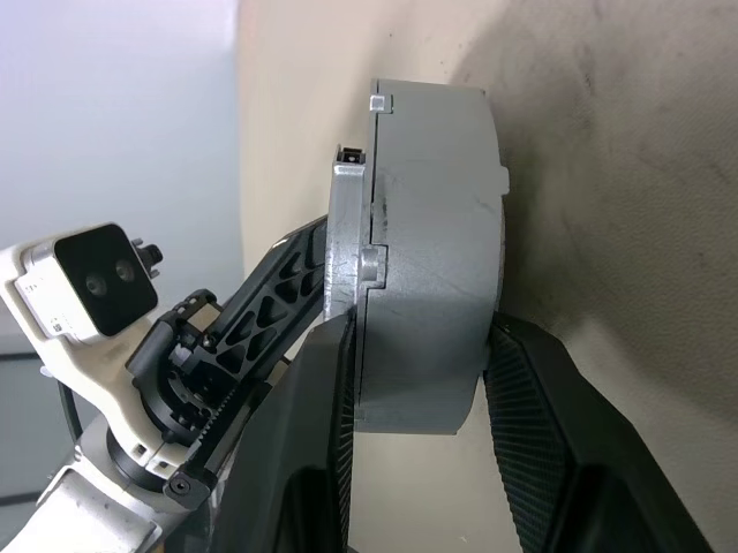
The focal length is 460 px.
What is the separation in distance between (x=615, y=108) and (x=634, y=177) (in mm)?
16

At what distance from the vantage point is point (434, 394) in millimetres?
95

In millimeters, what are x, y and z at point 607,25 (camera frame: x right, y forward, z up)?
(52, 96, 54)

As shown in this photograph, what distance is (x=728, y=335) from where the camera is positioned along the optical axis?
78 mm

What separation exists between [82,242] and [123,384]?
5.3cm

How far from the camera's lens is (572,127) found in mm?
106

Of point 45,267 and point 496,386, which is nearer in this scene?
point 496,386

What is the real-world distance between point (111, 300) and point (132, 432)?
0.048 metres

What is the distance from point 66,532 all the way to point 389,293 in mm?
178

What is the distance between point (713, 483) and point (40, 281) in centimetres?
18.7

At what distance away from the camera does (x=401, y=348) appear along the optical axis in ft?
0.293

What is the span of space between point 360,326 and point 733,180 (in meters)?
0.069

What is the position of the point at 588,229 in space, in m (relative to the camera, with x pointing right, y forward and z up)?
(0.051, 0.103, 0.011)

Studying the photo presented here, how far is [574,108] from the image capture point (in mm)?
105

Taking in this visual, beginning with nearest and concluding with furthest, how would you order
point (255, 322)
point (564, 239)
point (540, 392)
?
point (540, 392) < point (564, 239) < point (255, 322)

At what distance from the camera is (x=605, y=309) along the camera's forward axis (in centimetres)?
10.0

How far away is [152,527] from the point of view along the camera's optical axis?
0.594ft

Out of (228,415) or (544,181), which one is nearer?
(544,181)

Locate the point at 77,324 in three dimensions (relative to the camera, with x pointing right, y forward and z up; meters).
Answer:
(-0.097, 0.154, -0.016)

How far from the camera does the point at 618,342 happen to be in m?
0.097

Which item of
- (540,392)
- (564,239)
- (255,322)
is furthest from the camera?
(255,322)

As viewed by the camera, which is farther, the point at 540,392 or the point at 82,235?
the point at 82,235

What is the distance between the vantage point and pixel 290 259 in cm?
15.0
